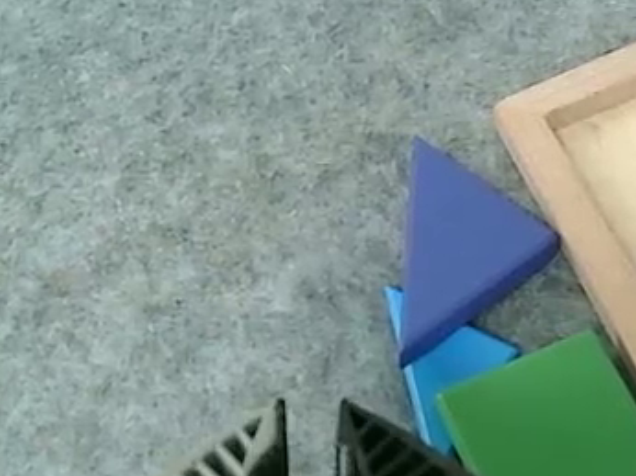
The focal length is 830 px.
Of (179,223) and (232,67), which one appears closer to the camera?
(179,223)

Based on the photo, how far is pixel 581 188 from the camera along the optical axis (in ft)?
0.635

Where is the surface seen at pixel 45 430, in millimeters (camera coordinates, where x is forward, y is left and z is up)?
(205, 66, -47)

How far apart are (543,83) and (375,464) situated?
0.133 m

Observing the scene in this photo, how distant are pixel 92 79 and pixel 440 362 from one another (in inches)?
6.09

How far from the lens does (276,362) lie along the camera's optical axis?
19.7 cm

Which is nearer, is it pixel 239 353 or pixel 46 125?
pixel 239 353

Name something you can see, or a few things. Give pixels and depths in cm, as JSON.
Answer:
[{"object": "green square", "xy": [559, 430], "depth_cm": 15.7}]

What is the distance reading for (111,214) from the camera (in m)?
0.238

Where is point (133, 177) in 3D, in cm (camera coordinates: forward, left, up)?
(24.4, 5.3, 1.7)

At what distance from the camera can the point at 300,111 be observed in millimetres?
239

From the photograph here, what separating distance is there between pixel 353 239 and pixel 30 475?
0.096 meters

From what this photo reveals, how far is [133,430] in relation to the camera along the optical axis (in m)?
0.198

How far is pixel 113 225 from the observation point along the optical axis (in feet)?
0.773

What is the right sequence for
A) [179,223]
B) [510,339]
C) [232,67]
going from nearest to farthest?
[510,339] < [179,223] < [232,67]

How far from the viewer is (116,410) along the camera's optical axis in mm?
203

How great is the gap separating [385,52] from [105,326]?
0.109 meters

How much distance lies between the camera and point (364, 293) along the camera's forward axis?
201 millimetres
